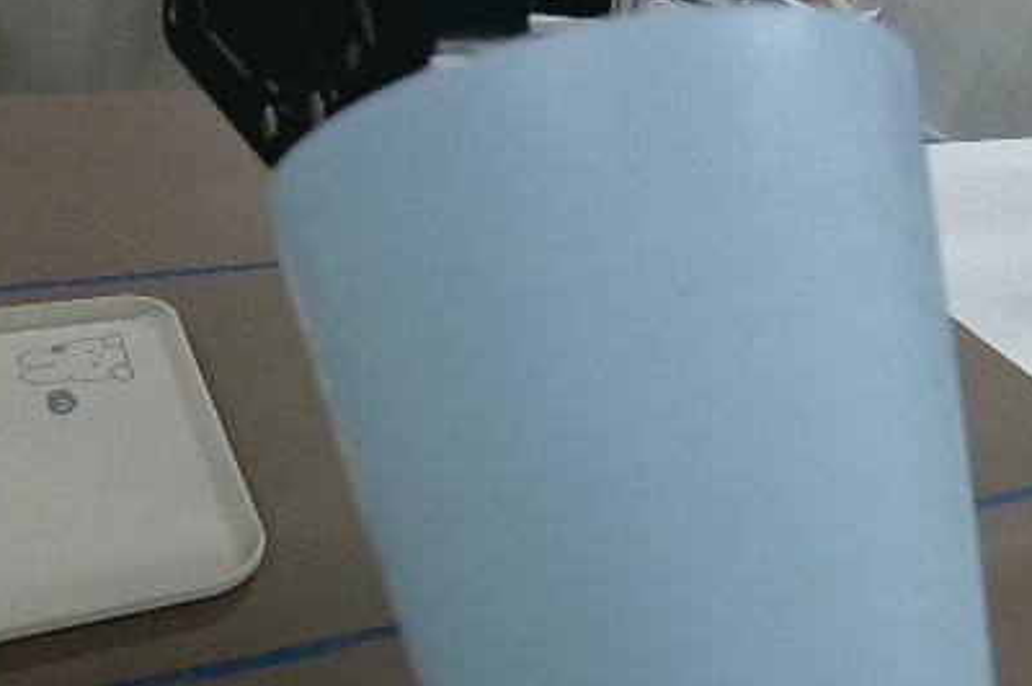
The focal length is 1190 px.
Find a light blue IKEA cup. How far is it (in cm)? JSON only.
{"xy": [615, 264], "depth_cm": 14.4}
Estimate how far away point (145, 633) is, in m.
0.56
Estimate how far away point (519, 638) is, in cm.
15.3
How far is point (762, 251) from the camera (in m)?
0.15
